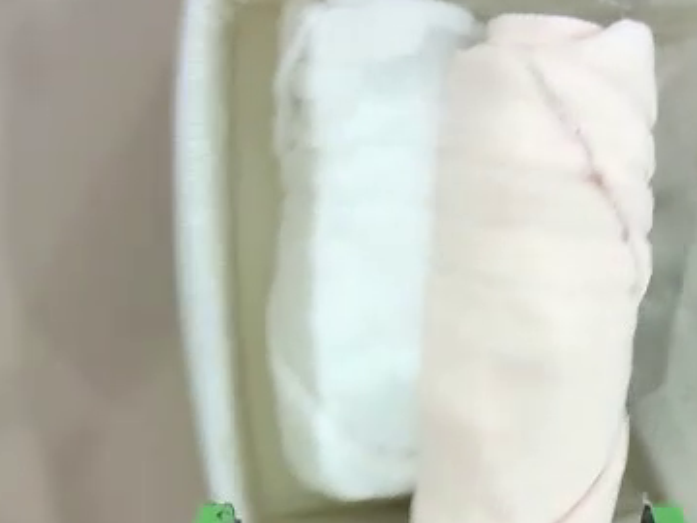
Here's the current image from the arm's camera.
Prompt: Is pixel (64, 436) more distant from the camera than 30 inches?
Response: no

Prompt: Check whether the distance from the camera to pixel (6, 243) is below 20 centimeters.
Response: no

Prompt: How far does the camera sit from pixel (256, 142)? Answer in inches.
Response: 12.4 inches

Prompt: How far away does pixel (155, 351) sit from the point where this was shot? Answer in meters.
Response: 0.332 meters

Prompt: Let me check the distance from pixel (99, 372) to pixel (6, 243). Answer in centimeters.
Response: 7.8 centimeters

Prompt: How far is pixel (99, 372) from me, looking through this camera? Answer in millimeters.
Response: 329 millimeters

